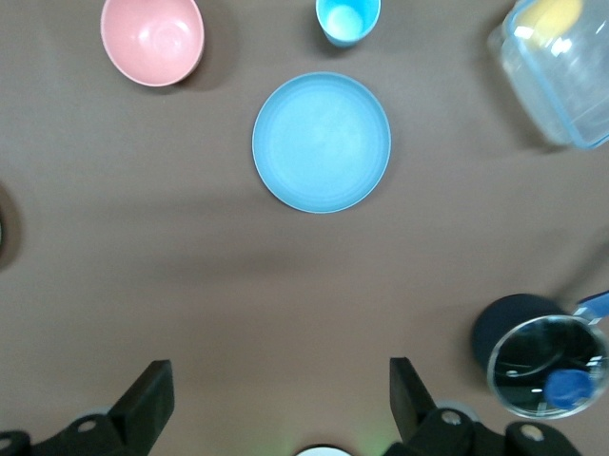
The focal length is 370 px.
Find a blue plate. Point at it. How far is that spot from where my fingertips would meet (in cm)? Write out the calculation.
Where the fingertips would meet: at (282, 363), depth ≈ 16.4 cm
Blue plate: at (322, 142), depth ≈ 55.1 cm
Forward = object depth - fingertip depth = 55.1 - 16.4 = 38.7 cm
Right of the fingertips ≈ 3.3 cm
Down from the fingertips ≈ -19.1 cm
Straight-line distance = sqrt(forward^2 + right^2 + down^2) = sqrt(38.7^2 + 3.3^2 + (-19.1)^2) = 43.3 cm
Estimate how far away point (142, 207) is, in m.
0.590
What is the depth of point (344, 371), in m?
0.639
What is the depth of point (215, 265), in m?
0.606
